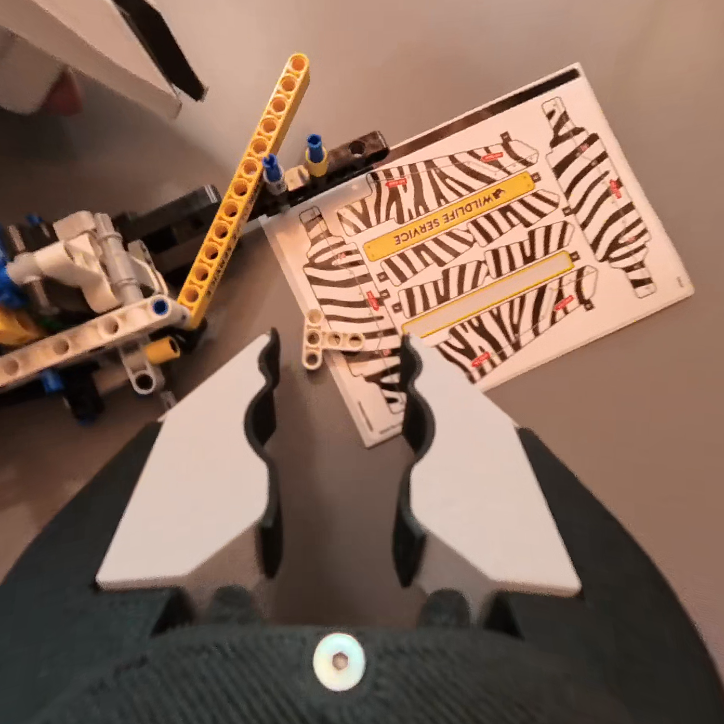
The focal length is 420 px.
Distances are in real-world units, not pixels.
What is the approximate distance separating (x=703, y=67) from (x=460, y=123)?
0.104m

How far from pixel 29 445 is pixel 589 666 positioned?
18.9cm

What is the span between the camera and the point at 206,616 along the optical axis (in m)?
0.061

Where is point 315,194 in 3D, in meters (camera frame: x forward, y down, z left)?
(0.166, -0.066, 0.019)

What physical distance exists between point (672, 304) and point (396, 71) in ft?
0.482

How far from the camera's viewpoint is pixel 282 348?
0.544ft

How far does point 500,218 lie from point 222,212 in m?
0.109

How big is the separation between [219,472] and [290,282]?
0.104 m

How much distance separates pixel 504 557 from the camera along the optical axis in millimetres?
66

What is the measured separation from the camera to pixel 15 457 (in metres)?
0.155

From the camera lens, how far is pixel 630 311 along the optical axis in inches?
6.92

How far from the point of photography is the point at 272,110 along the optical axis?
0.146 metres

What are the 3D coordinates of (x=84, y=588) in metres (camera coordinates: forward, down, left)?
(0.058, 0.033, 0.041)

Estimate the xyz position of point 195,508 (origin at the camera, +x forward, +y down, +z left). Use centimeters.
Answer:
(7.1, 2.6, 3.0)

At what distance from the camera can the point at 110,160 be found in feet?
0.543

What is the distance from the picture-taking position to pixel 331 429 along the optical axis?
6.49 inches

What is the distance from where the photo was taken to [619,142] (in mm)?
180

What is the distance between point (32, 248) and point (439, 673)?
5.40 inches
